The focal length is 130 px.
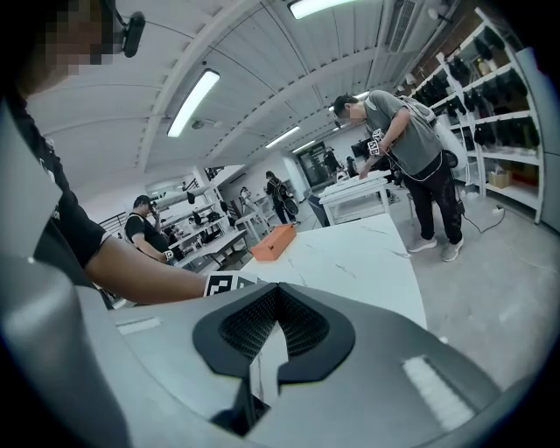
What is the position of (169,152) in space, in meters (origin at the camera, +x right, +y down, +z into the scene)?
(-2.489, -1.452, 2.250)

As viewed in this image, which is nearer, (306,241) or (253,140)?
(306,241)

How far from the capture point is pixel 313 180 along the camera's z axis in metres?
5.426

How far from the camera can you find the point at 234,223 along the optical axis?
10.439 feet

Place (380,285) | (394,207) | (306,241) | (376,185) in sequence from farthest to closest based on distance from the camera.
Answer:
(394,207), (376,185), (306,241), (380,285)

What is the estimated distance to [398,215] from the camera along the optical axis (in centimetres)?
160.7

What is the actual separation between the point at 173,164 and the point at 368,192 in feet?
12.837

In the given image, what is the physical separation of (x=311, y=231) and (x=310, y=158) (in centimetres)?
526.5

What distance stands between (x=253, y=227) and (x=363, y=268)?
9.894 feet

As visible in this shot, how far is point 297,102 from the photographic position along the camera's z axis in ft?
8.882

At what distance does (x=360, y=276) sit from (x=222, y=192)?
6.083 m

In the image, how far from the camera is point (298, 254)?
0.573 metres

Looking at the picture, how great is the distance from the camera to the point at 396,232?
0.368m

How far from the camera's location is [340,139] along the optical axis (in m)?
4.883

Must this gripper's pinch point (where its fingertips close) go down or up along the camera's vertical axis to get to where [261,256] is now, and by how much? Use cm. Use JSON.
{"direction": "down", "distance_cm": 14.7}

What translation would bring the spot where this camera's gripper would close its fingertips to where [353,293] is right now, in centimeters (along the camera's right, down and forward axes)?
(18.0, 13.0, 16.3)

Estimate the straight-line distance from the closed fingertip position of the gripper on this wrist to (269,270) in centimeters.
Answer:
47.8

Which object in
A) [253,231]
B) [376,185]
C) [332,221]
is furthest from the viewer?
[253,231]

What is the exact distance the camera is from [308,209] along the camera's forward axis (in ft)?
14.061

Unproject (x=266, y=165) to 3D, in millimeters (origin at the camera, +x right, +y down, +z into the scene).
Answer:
(-591, -2122, 5171)

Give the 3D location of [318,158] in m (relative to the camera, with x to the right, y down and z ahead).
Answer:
(1.583, -2.456, 5.128)

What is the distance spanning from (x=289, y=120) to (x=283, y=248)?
4.280 metres

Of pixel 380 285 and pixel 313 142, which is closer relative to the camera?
pixel 380 285

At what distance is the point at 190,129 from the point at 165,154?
2.819ft

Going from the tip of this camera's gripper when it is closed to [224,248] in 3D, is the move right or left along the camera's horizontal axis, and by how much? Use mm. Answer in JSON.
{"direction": "left", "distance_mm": 779}

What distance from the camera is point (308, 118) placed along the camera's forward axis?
3.730 m

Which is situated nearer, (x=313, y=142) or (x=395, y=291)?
(x=395, y=291)
